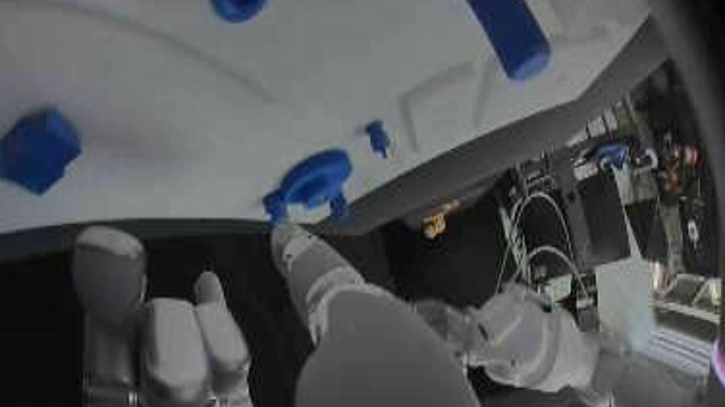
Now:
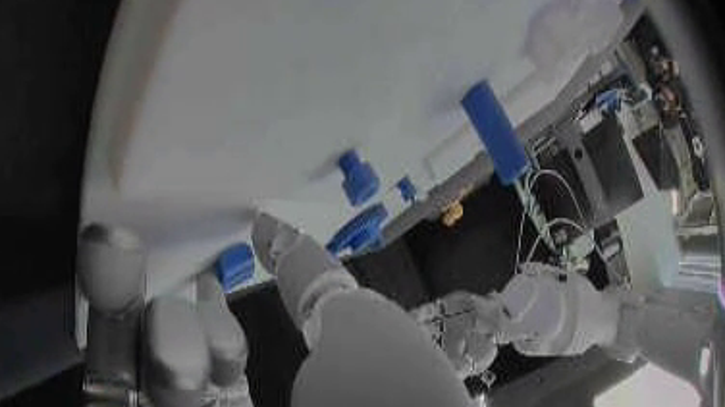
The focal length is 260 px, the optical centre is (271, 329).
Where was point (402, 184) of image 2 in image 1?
[371, 129]
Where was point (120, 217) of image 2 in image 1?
moved
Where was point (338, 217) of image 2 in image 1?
[280, 146]
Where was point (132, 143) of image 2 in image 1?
moved
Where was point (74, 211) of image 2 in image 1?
moved
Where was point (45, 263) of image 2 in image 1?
moved
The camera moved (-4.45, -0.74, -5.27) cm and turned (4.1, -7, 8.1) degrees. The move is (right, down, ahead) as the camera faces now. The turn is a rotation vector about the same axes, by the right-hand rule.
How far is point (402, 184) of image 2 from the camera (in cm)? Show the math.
Same point in image 1: (371, 129)
Lens distortion: too large to triangulate
Depth ≈ 20.9 cm
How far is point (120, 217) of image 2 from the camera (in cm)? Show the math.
Same point in image 1: it moved, so can't triangulate
Depth ≈ 7.2 cm
